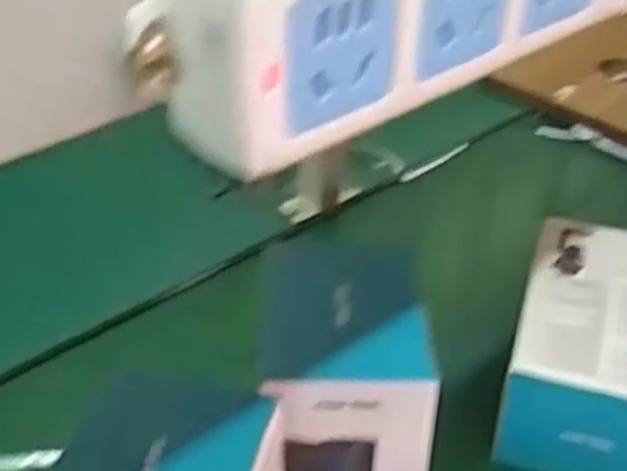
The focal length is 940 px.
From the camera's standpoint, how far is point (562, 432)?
0.793 meters

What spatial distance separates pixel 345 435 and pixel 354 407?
19mm

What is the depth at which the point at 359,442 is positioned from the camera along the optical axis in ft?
2.093

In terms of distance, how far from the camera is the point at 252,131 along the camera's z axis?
204 millimetres

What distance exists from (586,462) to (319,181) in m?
0.474

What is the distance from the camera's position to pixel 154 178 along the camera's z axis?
1.217m

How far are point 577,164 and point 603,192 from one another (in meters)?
0.211

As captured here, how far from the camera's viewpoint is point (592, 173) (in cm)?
256.7

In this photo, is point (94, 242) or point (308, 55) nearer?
point (308, 55)

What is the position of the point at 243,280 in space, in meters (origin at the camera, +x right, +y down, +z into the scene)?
(-0.086, 0.055, 1.160)

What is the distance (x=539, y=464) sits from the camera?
31.68 inches

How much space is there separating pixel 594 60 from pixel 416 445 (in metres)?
0.963

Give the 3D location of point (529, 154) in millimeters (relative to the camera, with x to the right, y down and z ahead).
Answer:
(586, -221, 2528)

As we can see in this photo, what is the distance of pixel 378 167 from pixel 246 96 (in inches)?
40.01

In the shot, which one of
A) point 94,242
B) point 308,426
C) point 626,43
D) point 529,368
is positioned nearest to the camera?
point 308,426

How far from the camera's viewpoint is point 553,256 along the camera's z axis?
2.891 ft

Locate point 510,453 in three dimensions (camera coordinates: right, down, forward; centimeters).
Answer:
(17.1, 18.8, 80.8)

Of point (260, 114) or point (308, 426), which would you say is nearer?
point (260, 114)

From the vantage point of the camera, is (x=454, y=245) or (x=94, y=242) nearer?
(x=94, y=242)

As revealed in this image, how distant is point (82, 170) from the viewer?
1177 millimetres

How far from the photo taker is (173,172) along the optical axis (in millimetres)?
1221

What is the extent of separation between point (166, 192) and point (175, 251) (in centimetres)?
8.0

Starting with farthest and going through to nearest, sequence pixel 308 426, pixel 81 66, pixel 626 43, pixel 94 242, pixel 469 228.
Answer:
pixel 469 228, pixel 626 43, pixel 94 242, pixel 308 426, pixel 81 66
